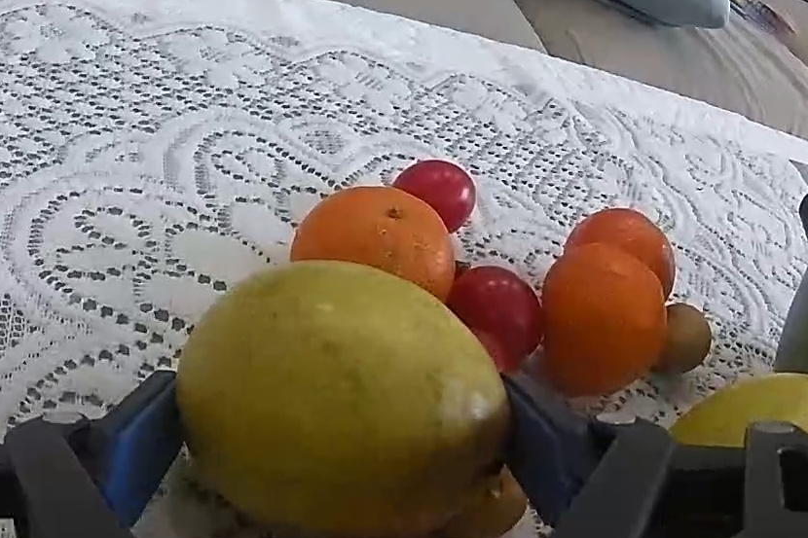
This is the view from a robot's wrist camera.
[request] Were the photo printed and hung upside down on a wall, which of the orange seen at 381,228 or the yellow fruit seen at 343,408 would be seen nearer the floor?
[reply] the orange
[request] For a time-of-flight sensor at the lens, would the orange seen at 381,228 or the yellow fruit seen at 343,408 return its echo earlier? Answer the orange seen at 381,228 or the yellow fruit seen at 343,408.
[reply] the yellow fruit
